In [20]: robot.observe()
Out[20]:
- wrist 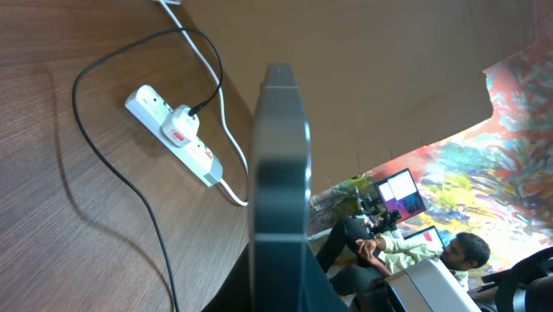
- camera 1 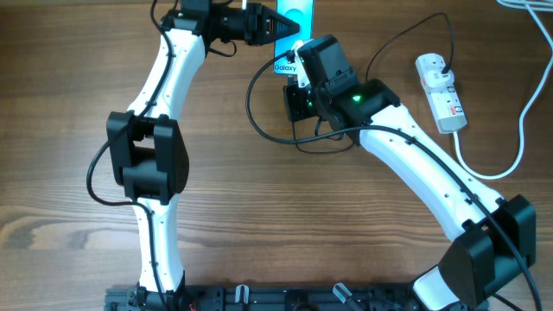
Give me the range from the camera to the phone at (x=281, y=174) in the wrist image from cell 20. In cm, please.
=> 5.4 cm.
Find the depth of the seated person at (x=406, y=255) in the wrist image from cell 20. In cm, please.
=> 183.6 cm.
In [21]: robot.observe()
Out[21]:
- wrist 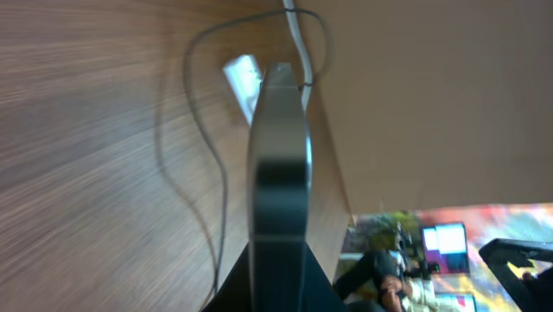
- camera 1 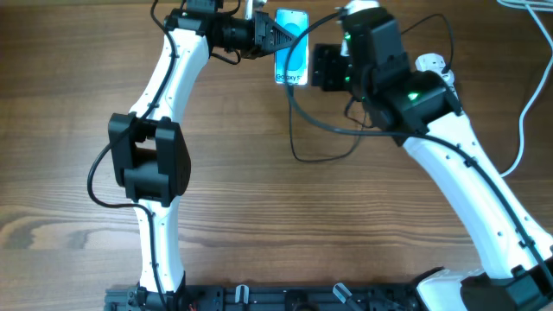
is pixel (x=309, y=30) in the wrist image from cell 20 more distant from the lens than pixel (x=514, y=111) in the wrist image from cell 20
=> No.
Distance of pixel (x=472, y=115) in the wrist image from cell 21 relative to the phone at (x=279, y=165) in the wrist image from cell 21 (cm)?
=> 86.0 cm.
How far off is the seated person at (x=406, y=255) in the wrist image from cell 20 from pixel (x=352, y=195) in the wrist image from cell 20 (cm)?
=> 81.5 cm.
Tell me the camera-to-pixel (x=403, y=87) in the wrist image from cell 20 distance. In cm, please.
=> 82.3 cm.
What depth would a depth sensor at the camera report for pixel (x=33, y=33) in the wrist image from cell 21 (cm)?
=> 21.4 cm.
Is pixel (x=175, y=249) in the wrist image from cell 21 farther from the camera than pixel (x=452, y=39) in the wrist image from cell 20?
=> No.
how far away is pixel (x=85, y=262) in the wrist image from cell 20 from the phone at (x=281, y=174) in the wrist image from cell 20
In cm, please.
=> 31.4 cm.
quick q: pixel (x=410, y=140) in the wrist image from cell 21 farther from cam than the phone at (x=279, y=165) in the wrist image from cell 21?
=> Yes.
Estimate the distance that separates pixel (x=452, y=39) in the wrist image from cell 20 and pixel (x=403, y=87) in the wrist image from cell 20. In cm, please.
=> 17.3 cm.
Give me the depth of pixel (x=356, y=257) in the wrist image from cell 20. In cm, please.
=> 181.3 cm.
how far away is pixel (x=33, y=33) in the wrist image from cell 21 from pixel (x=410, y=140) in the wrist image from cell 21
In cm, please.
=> 83.7 cm.
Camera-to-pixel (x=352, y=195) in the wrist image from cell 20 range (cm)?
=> 257.8 cm.
